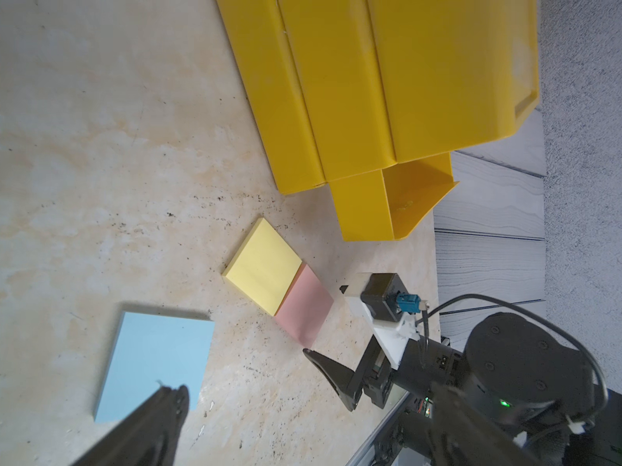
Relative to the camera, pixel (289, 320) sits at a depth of 32.5cm.
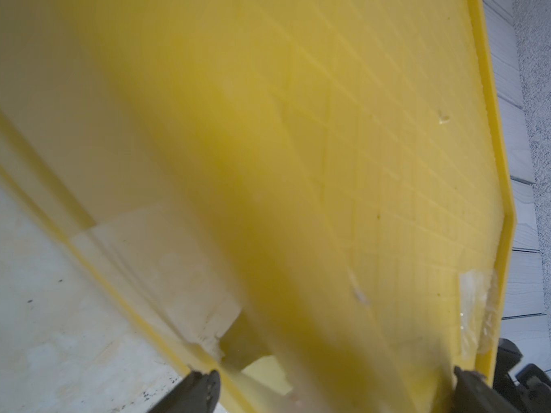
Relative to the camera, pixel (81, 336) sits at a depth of 20.6cm.
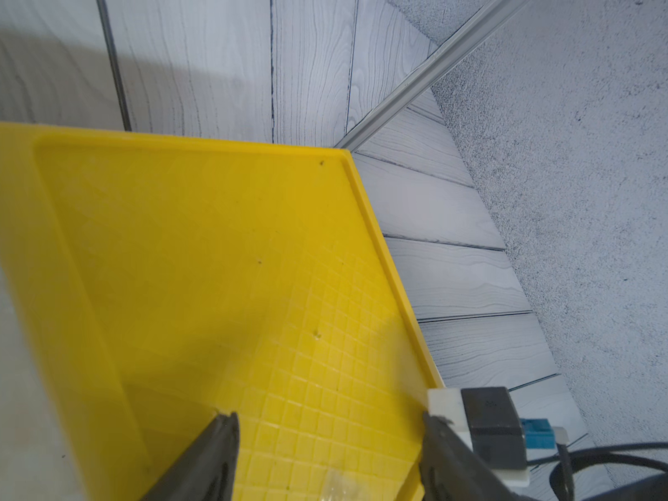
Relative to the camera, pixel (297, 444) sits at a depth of 12.6cm.
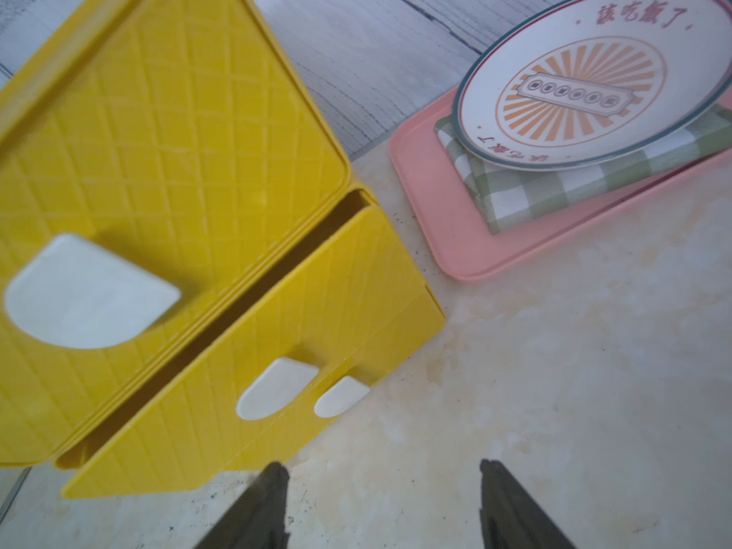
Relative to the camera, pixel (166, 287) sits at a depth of 11.4cm.
